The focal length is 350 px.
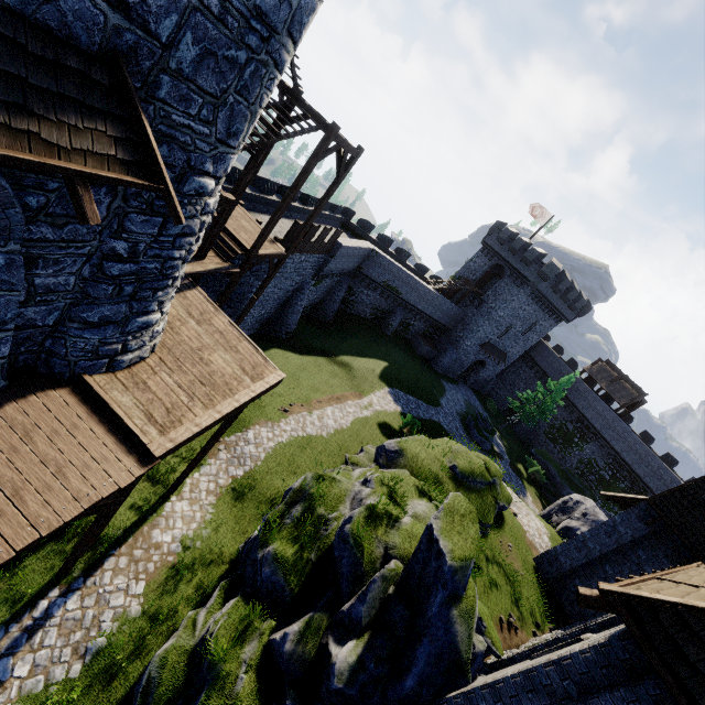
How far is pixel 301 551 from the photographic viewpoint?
406 inches

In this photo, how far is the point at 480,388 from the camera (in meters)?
49.3

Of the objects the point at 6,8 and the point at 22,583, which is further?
the point at 22,583

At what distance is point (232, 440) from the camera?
16.2 metres

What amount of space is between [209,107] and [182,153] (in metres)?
0.83

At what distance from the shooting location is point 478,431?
3441 centimetres

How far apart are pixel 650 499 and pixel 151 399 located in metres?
18.9

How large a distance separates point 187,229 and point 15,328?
3259 mm

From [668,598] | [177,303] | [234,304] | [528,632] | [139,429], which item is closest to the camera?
[668,598]

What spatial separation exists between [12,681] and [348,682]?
24.3 ft

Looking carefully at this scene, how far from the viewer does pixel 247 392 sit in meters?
9.90

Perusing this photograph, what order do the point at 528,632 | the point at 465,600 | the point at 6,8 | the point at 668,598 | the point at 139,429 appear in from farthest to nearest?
the point at 528,632
the point at 465,600
the point at 139,429
the point at 668,598
the point at 6,8

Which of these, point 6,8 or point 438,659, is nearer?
point 6,8

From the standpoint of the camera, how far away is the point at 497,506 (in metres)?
17.0

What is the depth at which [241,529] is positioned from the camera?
13.1m

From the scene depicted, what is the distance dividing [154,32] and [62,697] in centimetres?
1292

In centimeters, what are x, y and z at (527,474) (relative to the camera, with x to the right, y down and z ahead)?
(1882, 1312, 3800)

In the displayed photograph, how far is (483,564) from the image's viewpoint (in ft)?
47.2

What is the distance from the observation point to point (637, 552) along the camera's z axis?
14812mm

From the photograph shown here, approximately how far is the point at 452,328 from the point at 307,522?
3691 centimetres

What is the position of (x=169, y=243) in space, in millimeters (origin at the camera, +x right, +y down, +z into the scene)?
(-3518, -2081, 6762)

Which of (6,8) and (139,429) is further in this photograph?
(139,429)

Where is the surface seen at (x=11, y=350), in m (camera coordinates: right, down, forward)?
(-5.91, -0.03, 6.11)
